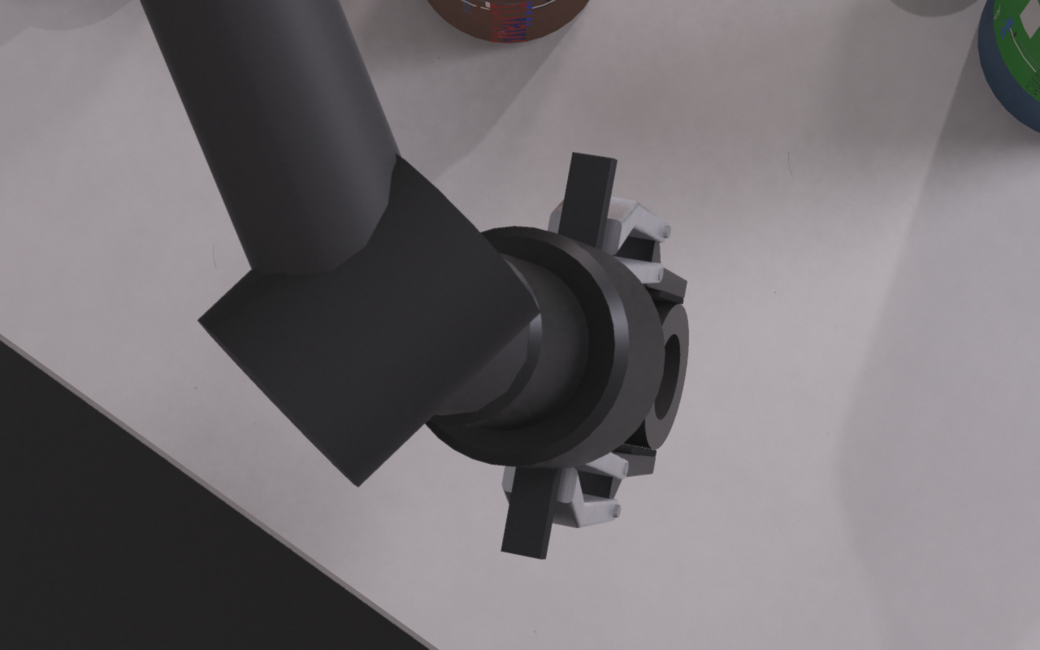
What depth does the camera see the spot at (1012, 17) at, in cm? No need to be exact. 112 cm.
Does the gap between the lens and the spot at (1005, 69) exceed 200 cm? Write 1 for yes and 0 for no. 0
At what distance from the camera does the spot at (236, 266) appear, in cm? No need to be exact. 119 cm.
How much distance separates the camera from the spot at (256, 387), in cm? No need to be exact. 118 cm.
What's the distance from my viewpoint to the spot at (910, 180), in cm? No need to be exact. 119 cm.
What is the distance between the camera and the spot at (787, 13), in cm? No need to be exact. 120 cm.
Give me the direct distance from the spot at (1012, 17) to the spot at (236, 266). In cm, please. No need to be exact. 34 cm.
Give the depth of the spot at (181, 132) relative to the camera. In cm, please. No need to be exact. 120 cm.
